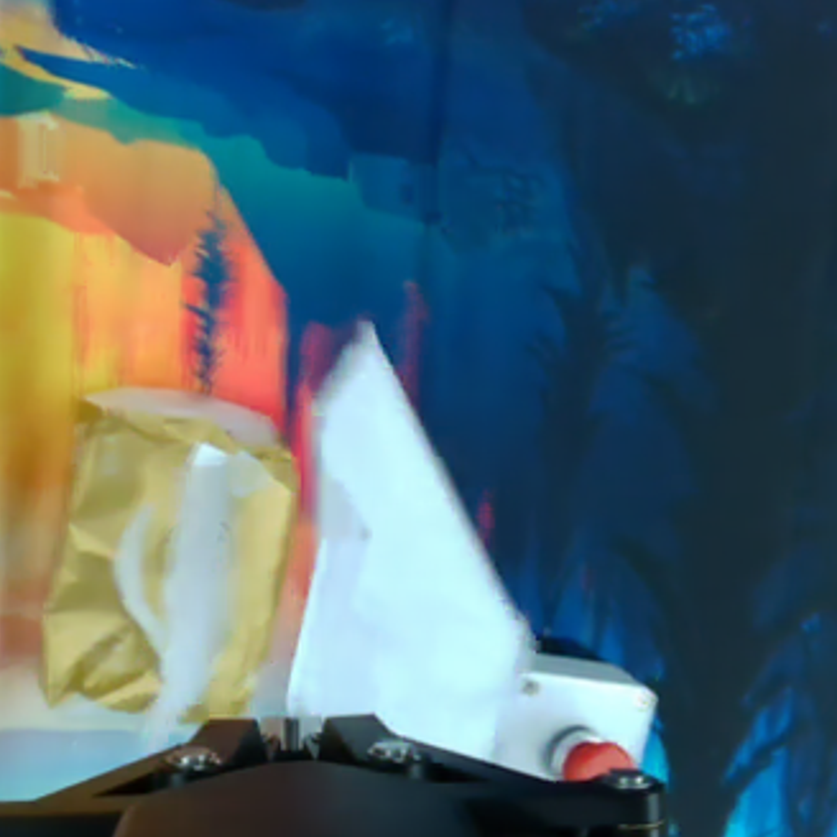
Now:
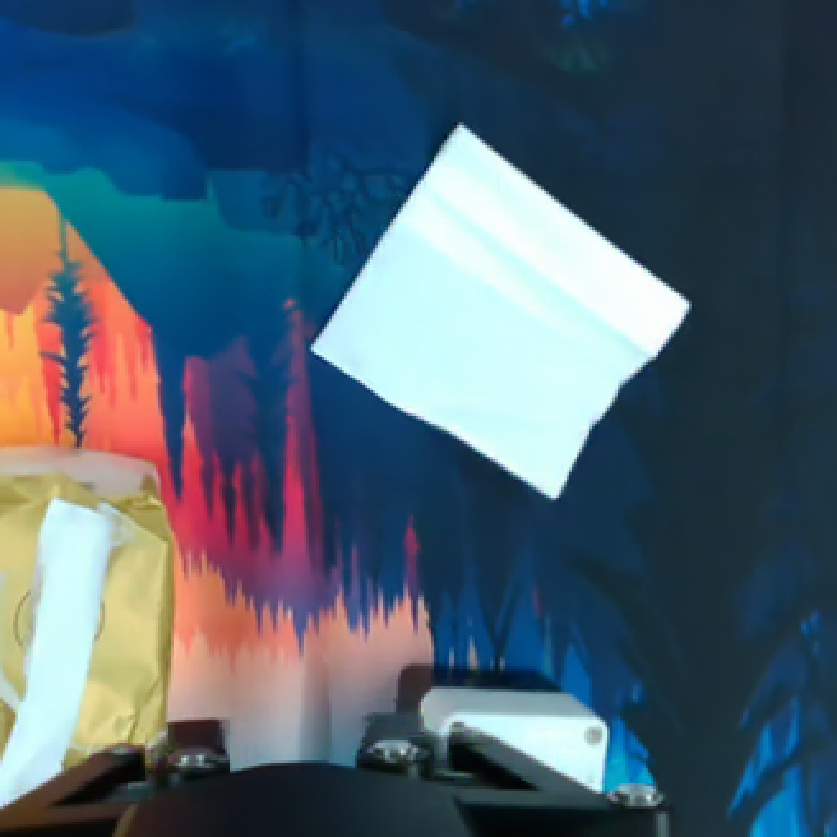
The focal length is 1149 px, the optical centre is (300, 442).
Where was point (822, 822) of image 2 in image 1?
[798, 799]
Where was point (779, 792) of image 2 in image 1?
[767, 767]
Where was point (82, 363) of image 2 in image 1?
[219, 318]
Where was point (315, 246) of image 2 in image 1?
[436, 233]
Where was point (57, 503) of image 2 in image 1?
[203, 447]
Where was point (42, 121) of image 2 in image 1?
[211, 87]
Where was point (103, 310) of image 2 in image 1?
[243, 270]
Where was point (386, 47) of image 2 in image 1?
[523, 60]
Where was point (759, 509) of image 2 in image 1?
[782, 514]
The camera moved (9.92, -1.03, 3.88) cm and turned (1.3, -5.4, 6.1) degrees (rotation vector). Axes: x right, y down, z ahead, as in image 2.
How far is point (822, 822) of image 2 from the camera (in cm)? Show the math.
Same point in image 1: (798, 799)
Lens distortion: small
With the camera's turn undone = (798, 799) rotated by (-1.3, 5.4, -6.1) degrees = (976, 782)
Parallax in x = 976 - 822 = 154 px
Pixels from centre = 976 - 300 = 676 px
Depth = (focal length * move right - pixels from centre * move ahead) / parallax = (1149 * 9.92 - 676 * 3.88) / 154 = (11398.08 - 2622.88) / 154 = 8775.2 / 154 = 57.0 cm
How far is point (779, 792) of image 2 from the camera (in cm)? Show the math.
Same point in image 1: (767, 767)
Lens distortion: small
With the camera's turn undone = (767, 767) rotated by (-1.3, 5.4, -6.1) degrees = (938, 751)
Parallax in x = 938 - 779 = 159 px
Pixels from centre = 938 - 300 = 638 px
Depth = (focal length * move right - pixels from centre * move ahead) / parallax = (1149 * 9.92 - 638 * 3.88) / 159 = (11398.08 - 2475.44) / 159 = 8922.64 / 159 = 56.1 cm
